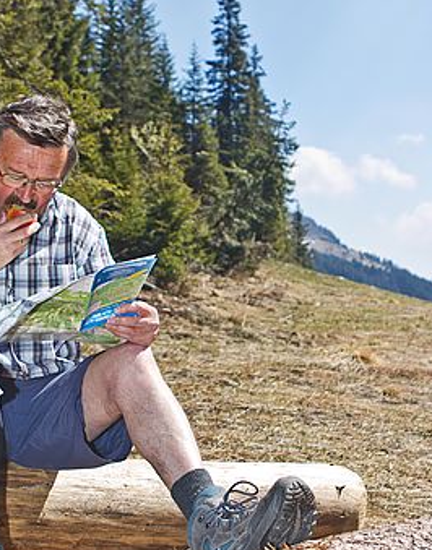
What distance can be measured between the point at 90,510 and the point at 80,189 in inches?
330

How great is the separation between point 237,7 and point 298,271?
67.8 feet

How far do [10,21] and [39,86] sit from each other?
0.97 m

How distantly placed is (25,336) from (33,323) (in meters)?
0.17

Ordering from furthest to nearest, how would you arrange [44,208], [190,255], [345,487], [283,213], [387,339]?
[283,213] > [190,255] > [387,339] > [345,487] > [44,208]

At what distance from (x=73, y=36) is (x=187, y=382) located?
26294 millimetres

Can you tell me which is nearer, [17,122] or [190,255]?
[17,122]

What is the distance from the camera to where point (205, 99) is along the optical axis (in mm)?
42114

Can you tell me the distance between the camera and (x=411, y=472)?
16.9ft

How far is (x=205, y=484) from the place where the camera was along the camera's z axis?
2.80 m

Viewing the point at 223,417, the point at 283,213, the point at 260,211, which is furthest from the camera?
the point at 283,213

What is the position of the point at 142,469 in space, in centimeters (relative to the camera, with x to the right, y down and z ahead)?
(-28, 74, 364)

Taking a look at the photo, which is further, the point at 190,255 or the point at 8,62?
the point at 190,255

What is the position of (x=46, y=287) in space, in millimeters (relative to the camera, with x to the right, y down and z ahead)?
(-571, 43, 3190)

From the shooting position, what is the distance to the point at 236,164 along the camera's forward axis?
31.6 m

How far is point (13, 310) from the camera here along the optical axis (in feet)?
9.40

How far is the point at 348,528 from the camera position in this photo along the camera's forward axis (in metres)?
3.78

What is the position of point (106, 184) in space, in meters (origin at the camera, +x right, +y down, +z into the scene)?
(-1.35, -1.13, 11.66)

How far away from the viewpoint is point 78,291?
2.88m

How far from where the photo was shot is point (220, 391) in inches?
289

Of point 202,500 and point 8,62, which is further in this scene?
point 8,62

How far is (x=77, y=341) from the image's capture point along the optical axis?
314 centimetres

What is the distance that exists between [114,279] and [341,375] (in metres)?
6.09
